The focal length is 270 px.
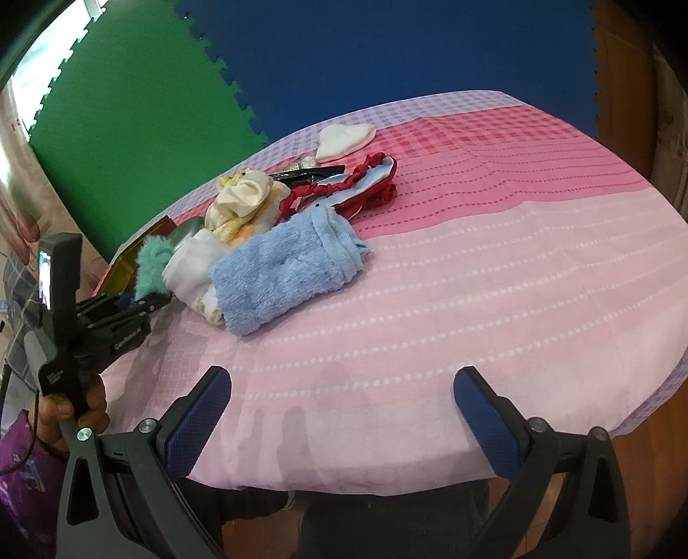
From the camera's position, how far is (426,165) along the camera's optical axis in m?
0.256

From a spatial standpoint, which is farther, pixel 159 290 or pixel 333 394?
pixel 159 290

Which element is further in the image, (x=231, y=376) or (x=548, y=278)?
(x=231, y=376)

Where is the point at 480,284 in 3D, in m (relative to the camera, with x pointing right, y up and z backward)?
(0.086, 0.004, -0.149)

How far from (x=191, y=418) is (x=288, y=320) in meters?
0.121

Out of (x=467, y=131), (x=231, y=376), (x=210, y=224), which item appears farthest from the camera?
(x=467, y=131)

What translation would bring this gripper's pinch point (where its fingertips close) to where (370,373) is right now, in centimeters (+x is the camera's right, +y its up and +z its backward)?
(1.5, -0.9, -1.3)

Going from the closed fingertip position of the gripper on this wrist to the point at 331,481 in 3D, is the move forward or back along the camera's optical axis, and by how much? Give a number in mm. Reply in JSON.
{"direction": "back", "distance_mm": 20}

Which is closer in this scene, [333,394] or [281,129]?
[333,394]

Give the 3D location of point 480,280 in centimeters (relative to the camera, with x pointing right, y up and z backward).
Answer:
(8.7, 0.7, -15.1)

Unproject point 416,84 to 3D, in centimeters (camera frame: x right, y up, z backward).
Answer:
(16.1, 44.4, -42.7)

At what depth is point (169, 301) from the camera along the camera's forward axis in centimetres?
24.2

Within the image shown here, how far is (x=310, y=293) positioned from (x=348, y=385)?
0.071m

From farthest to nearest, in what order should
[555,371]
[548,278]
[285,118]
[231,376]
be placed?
1. [285,118]
2. [231,376]
3. [548,278]
4. [555,371]

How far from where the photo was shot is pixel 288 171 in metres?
0.303

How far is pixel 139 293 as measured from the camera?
21.4cm

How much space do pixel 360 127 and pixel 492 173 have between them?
0.223m

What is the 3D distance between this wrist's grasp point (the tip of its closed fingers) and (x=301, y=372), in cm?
4.2

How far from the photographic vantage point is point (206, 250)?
0.207 metres

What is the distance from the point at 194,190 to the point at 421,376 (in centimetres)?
69.6

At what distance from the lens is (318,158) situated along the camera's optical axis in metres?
0.350

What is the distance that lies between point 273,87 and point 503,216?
0.538 m

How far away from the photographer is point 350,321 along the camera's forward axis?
17.0cm

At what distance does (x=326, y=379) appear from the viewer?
0.149m

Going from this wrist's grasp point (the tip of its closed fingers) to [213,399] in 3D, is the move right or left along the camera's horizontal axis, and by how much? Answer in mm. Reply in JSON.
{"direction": "left", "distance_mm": 52}

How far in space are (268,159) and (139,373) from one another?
452mm

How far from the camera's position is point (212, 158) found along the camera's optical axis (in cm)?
54.6
